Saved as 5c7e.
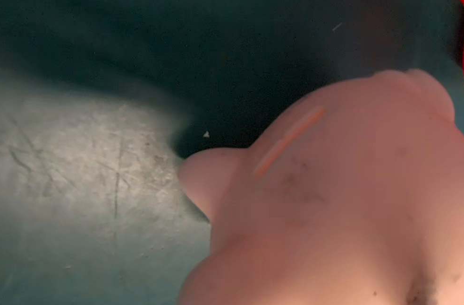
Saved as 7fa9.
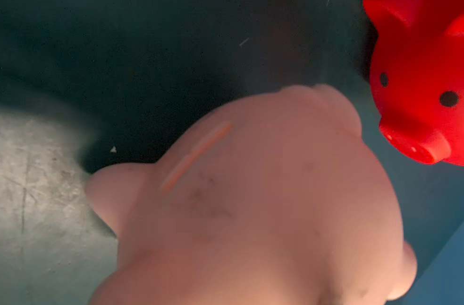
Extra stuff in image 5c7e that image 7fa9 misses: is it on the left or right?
Left.
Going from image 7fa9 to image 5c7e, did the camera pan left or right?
Left.
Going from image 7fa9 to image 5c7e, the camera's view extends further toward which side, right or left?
Left.
